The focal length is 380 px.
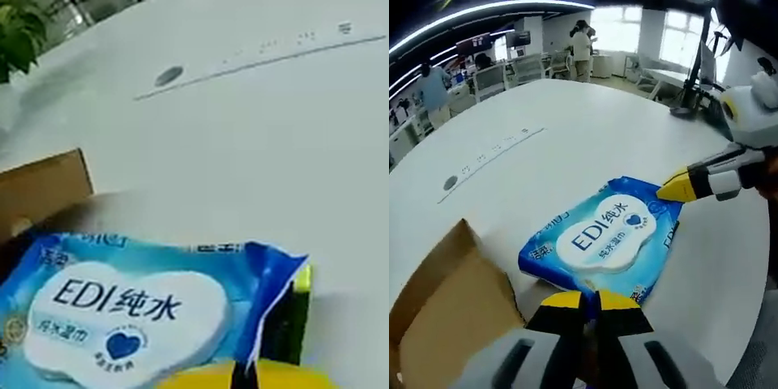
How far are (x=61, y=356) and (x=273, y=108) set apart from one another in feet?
0.777

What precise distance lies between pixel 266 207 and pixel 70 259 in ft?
0.393

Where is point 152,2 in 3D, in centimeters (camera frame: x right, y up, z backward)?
(-11.9, 48.8, -87.2)

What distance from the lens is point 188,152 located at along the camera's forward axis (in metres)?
0.309

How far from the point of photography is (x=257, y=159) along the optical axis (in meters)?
0.260

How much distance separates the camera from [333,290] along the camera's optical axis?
0.553 ft

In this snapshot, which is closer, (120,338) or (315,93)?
(120,338)

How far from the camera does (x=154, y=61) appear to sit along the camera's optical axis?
0.515 metres

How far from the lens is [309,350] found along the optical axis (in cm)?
15.4

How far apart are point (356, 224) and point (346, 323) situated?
5.7 cm

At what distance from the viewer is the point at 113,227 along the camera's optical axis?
29.0 centimetres

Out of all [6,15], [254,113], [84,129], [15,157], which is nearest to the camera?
[254,113]

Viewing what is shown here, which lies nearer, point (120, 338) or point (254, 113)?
point (120, 338)

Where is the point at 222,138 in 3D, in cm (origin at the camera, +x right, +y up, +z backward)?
(2.2, 4.5, -30.0)

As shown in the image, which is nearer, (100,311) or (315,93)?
(100,311)

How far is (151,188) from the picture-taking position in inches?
11.80

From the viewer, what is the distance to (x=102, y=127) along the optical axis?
0.438 m

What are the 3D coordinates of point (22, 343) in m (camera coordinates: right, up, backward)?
(-0.088, -0.073, -0.164)

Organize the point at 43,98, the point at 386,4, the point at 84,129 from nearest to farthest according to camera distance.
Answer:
the point at 386,4 < the point at 84,129 < the point at 43,98

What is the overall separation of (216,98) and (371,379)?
279 millimetres

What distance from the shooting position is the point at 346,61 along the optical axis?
294 mm

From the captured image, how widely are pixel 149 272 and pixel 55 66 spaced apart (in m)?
0.868

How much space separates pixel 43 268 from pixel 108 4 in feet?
17.463
